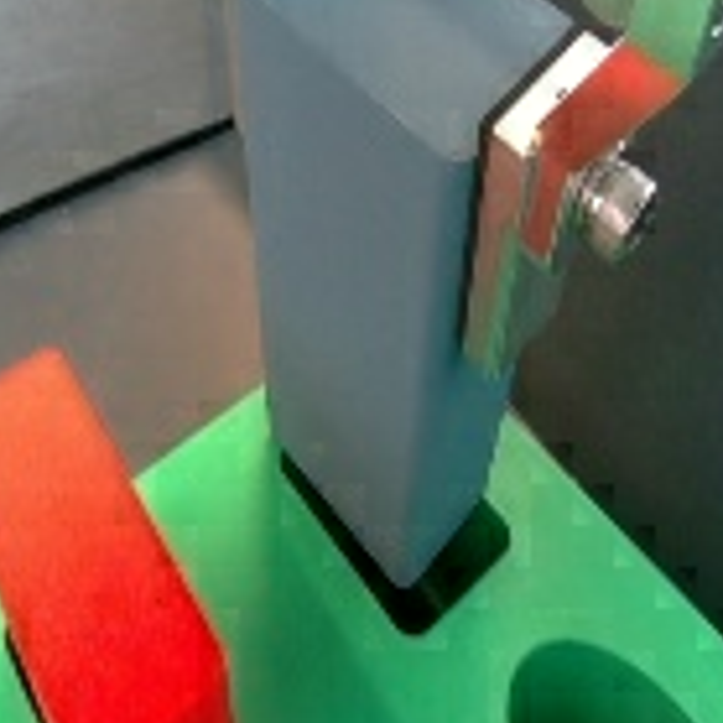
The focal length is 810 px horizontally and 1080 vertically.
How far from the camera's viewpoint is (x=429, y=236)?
11.9 centimetres

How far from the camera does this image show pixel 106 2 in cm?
34.5

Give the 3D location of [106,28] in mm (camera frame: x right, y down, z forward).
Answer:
(-109, -107, 344)

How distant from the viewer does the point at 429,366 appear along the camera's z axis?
139mm

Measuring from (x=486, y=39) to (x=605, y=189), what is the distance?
25mm

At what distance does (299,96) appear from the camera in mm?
125

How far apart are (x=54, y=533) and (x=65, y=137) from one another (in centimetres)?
23.6

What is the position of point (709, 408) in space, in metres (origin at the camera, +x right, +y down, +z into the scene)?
(0.096, 0.010, 0.226)

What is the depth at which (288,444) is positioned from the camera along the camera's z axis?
19.7 centimetres

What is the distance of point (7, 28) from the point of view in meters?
0.33

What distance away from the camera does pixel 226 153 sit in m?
0.36

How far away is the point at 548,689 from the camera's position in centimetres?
18.9

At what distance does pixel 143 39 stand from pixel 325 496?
0.22 meters

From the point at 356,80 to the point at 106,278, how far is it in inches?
8.69

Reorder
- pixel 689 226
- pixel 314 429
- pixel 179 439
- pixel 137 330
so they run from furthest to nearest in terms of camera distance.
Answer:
1. pixel 137 330
2. pixel 179 439
3. pixel 689 226
4. pixel 314 429

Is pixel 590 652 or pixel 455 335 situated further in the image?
pixel 590 652

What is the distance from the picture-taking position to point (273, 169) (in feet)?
0.46

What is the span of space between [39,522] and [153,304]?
180 millimetres

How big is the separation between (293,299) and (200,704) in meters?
0.06

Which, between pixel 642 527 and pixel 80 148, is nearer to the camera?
pixel 642 527

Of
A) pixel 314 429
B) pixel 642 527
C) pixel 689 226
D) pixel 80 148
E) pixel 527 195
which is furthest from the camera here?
pixel 80 148

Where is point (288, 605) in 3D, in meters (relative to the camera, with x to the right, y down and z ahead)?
(-0.016, 0.041, 0.182)

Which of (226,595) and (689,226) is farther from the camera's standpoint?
(689,226)
